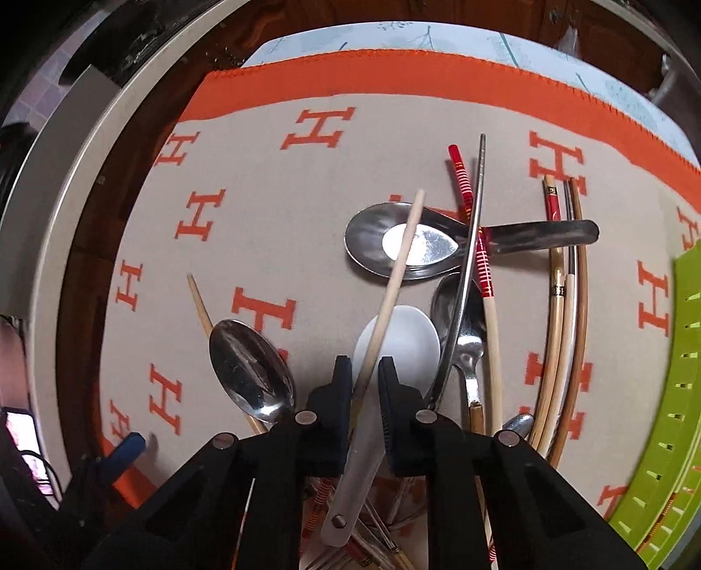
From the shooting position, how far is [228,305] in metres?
0.152

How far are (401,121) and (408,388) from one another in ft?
0.534

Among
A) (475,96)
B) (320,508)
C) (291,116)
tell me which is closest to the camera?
(320,508)

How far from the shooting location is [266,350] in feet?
0.403

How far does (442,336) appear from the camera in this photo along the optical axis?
0.120 metres

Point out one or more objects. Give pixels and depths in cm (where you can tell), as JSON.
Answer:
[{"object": "steel ladle spoon", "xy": [367, 237], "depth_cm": 12.5}, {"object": "green slotted tray", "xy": [670, 394]}, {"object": "pale wooden chopstick", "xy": [395, 280], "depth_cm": 12.2}, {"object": "white ceramic spoon", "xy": [409, 343], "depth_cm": 12.1}]

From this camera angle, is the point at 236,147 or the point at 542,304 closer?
the point at 542,304

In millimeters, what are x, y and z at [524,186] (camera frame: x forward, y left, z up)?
(127, -95, 67)

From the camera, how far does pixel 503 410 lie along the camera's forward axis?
112 millimetres

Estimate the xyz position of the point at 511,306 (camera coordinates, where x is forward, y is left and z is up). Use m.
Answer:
(0.119, -0.074, -0.003)

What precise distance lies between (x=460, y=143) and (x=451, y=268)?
8.6 centimetres

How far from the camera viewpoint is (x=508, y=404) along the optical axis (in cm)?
11.2

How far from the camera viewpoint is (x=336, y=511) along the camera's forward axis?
0.322ft

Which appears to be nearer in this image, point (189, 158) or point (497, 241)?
point (497, 241)

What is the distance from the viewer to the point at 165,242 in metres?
0.176

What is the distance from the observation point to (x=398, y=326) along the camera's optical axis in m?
0.123

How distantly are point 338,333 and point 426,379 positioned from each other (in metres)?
0.049
